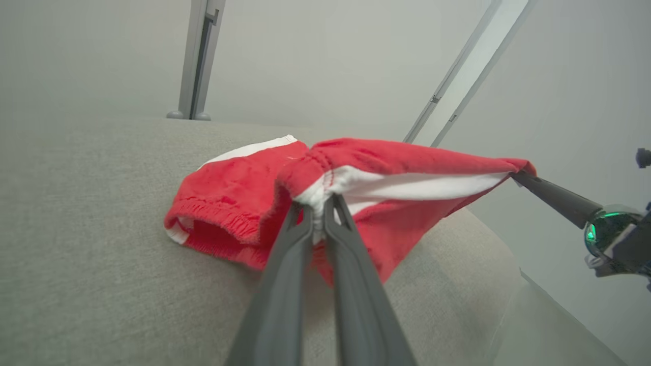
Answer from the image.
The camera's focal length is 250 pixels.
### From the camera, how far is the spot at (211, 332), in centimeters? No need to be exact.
Approx. 17 centimeters

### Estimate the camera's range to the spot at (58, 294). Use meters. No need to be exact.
Approx. 0.15 meters

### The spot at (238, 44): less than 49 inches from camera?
Yep

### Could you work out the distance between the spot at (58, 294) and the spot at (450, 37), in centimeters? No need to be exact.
Approx. 128 centimeters

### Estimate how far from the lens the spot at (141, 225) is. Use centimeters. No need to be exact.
Approx. 21 centimeters

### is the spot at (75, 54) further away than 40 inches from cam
Nope

